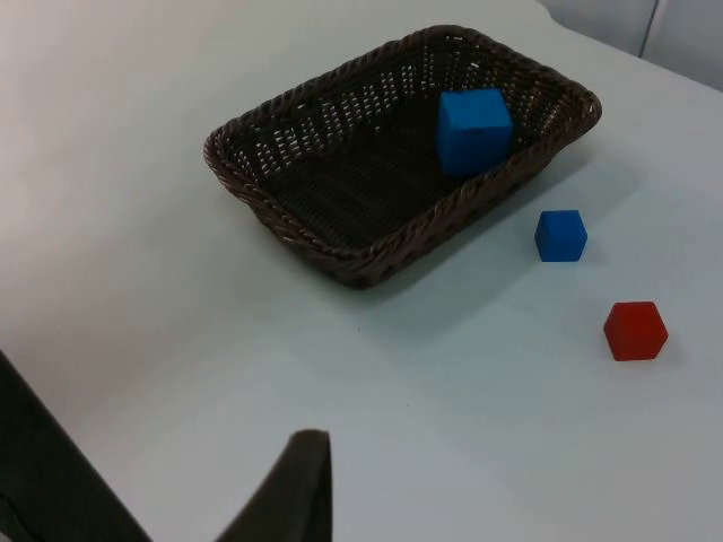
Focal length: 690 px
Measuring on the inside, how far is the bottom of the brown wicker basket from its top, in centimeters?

5.7

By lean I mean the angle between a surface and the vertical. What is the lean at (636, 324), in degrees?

80

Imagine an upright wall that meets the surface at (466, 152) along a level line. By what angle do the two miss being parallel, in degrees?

3

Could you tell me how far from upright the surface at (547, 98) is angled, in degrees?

18

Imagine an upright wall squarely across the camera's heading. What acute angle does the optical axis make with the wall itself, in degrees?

43

